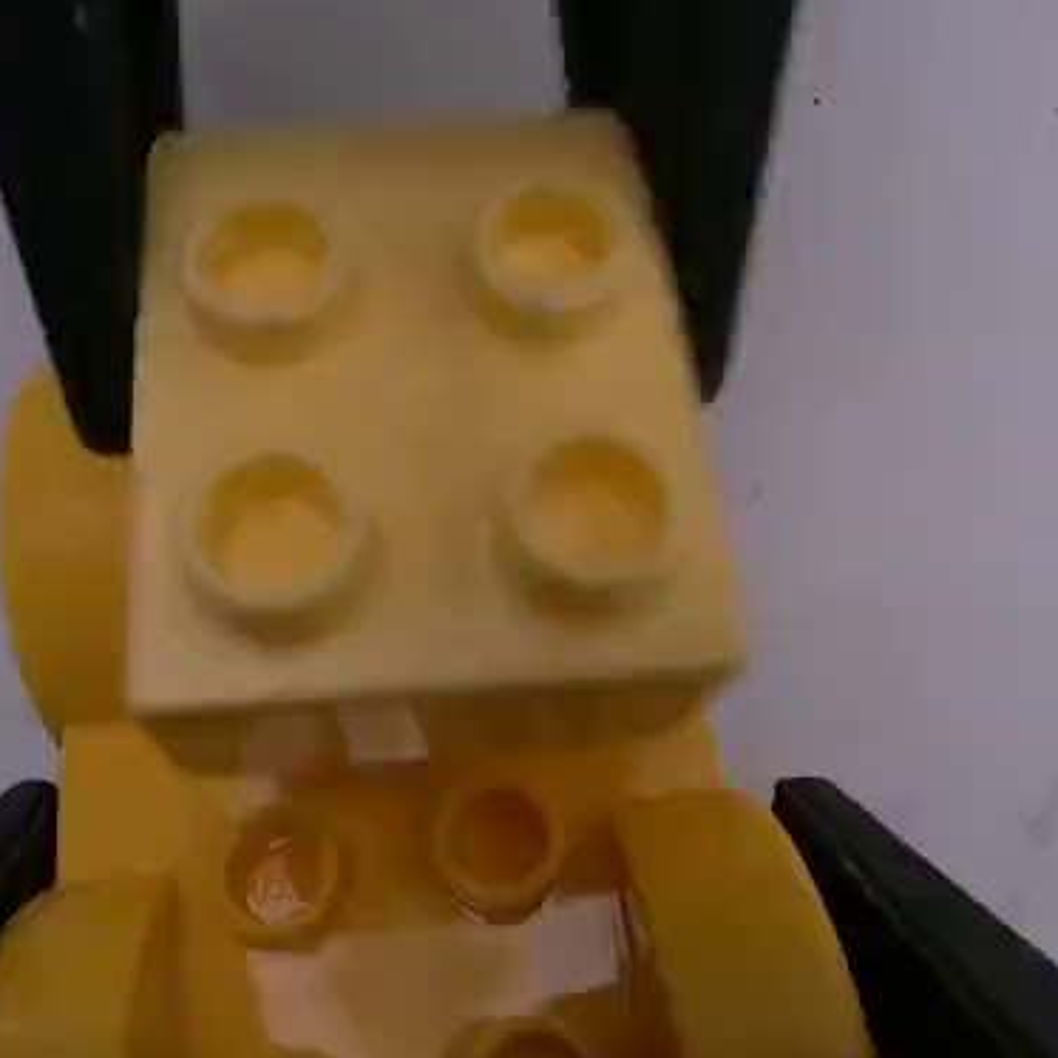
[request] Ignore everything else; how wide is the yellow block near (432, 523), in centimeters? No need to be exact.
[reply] 3 cm
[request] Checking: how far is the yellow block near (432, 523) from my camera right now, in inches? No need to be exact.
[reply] 2 in
